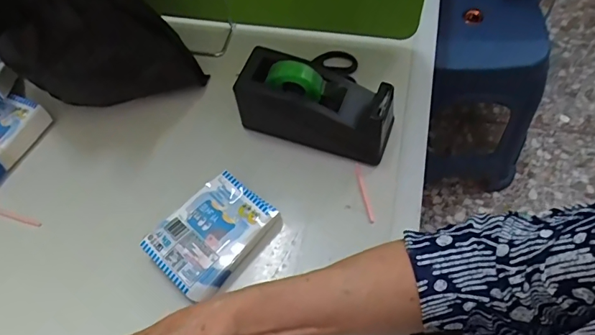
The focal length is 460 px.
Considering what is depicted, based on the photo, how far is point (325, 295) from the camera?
31.7 centimetres

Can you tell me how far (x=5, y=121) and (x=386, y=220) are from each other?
0.412 m

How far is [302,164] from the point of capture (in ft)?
1.511

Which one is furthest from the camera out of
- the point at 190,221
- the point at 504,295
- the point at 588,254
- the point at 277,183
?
the point at 277,183

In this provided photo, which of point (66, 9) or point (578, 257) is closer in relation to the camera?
point (578, 257)

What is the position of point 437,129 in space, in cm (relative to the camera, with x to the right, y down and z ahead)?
(37.8, -10.2, 123.1)

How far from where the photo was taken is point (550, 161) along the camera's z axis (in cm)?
115.9

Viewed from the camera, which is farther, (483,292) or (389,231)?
(389,231)

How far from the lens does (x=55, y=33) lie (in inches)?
15.38

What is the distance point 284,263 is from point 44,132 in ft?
0.991

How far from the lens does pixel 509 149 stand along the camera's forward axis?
115.5cm

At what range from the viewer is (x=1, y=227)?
18.04 inches

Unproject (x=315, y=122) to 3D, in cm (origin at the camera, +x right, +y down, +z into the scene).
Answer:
(1.7, -4.2, 43.1)

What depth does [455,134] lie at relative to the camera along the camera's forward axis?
1.242 meters

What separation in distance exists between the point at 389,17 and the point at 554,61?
1047 millimetres

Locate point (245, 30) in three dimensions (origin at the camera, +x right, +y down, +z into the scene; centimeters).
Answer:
(-6.3, -16.7, 55.6)

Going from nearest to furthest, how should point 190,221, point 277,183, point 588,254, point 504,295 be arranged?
point 588,254 → point 504,295 → point 190,221 → point 277,183

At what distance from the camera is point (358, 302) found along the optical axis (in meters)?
0.318

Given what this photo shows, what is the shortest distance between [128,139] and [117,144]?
0.013m

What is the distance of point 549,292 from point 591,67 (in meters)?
1.330

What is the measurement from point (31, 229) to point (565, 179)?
45.33 inches

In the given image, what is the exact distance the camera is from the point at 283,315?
313 mm

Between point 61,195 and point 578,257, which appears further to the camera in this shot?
point 61,195
